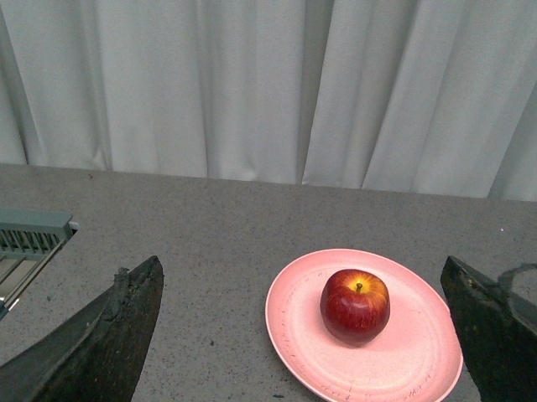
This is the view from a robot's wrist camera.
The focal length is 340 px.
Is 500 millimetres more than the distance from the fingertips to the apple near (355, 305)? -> Yes.
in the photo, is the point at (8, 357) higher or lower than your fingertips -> Lower.
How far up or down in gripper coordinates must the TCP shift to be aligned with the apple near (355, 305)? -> Down by 200 millimetres.
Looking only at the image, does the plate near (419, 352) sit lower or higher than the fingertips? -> Lower.
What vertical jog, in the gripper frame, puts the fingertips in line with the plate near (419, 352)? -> Down by 270 millimetres.
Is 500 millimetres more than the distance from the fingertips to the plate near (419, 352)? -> Yes.
